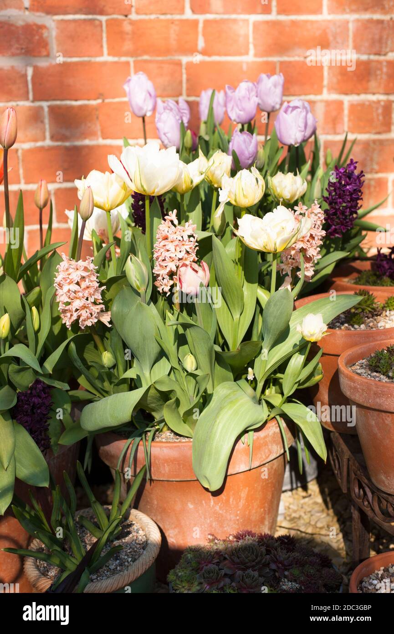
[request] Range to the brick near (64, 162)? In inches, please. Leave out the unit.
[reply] 88.3
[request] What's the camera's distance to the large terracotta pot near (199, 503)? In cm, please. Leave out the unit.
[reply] 171.6
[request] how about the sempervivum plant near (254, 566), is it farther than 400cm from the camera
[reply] No.
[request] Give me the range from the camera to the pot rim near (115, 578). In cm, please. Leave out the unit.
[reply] 156.5
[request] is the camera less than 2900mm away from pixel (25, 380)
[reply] Yes.
